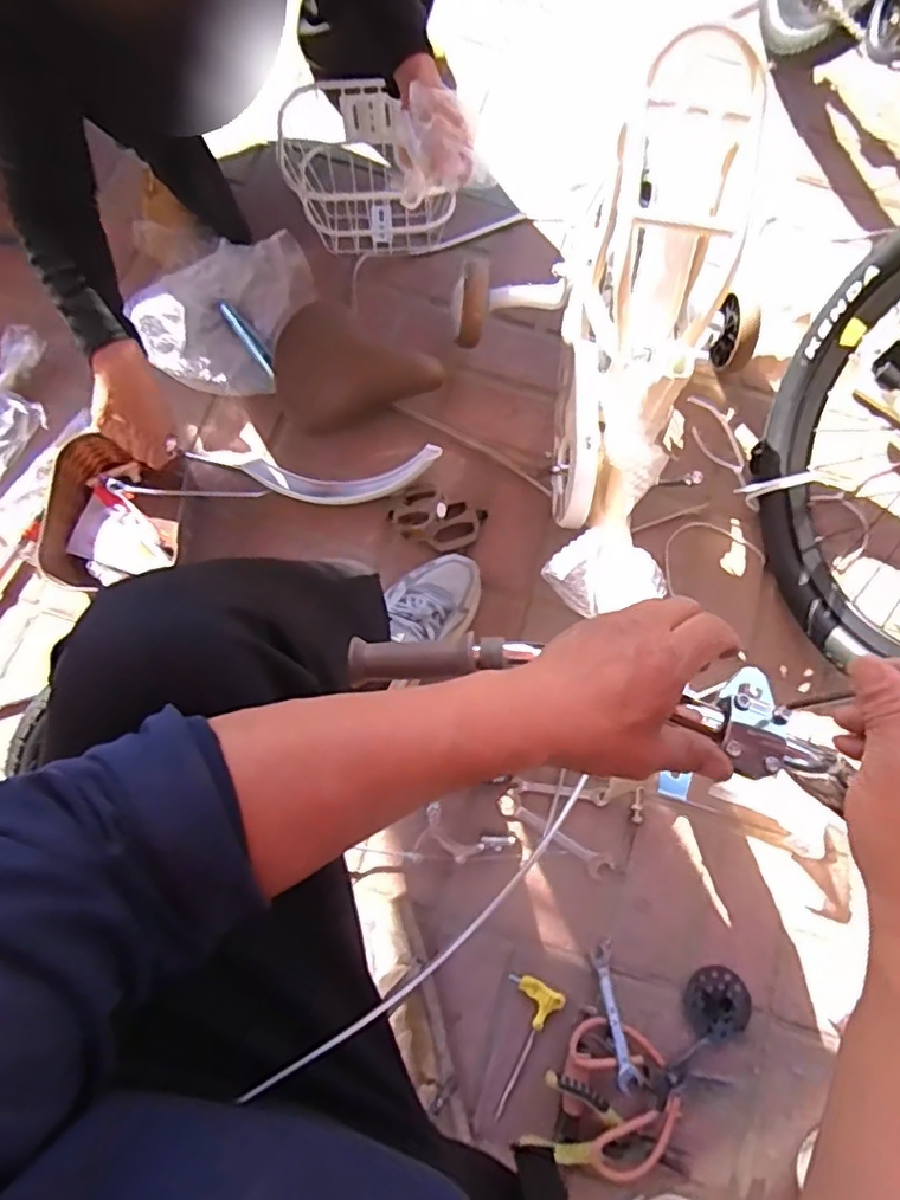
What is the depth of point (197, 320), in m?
0.85
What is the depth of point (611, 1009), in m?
0.77
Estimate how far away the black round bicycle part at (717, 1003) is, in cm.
78.9
